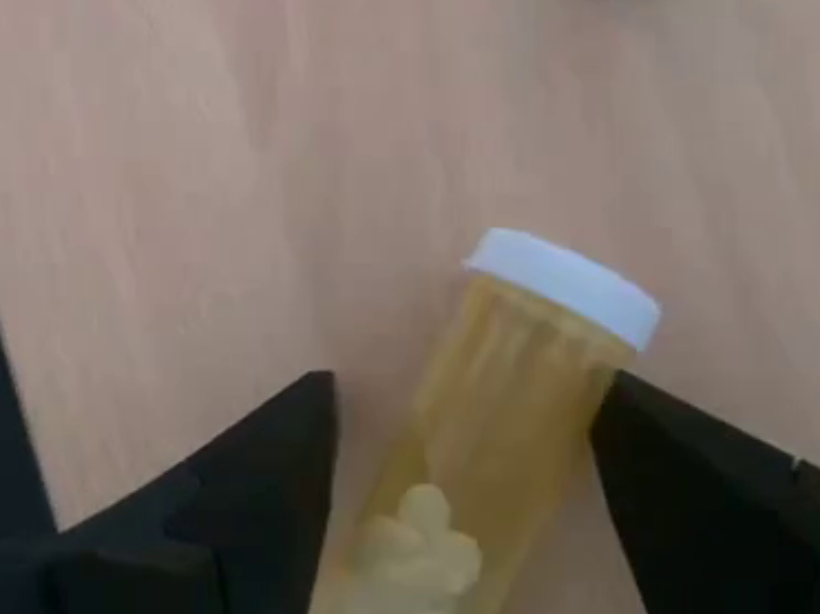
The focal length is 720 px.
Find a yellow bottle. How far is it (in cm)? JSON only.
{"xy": [553, 325], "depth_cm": 9.6}
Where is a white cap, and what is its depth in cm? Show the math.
Location: (513, 257)
Endpoints: (482, 241), (655, 325)
Size in pixels = sqrt((655 - 482)^2 + (325 - 241)^2) = 192 px
True size ≈ 2.9 cm
Distance = focal length * true size / size in pixels = 720 * 2.9 / 192 = 10.9 cm
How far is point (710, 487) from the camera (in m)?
0.072
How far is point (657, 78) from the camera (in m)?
0.118
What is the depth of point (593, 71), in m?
0.118
